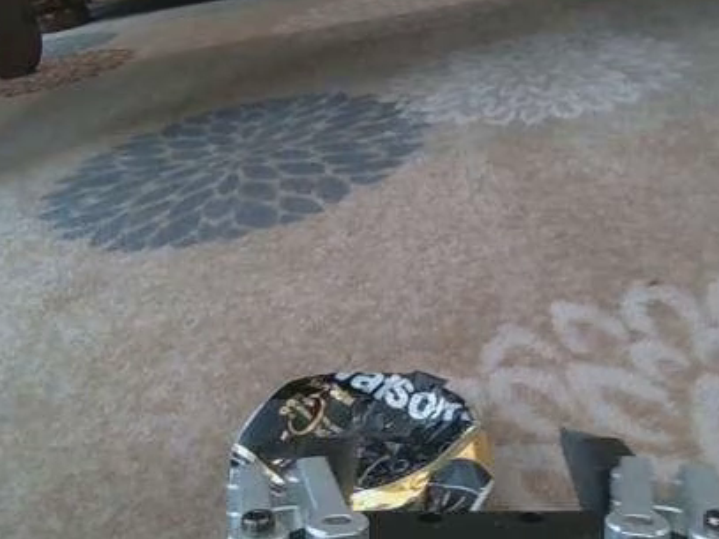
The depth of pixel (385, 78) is thirty-four inches.
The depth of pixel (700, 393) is twelve inches.
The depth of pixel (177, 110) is thirty-five inches.
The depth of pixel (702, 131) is twenty-two inches.
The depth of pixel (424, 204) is twenty-one inches.
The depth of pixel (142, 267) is twenty-one inches.
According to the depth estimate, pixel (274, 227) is twenty-two inches from the camera.
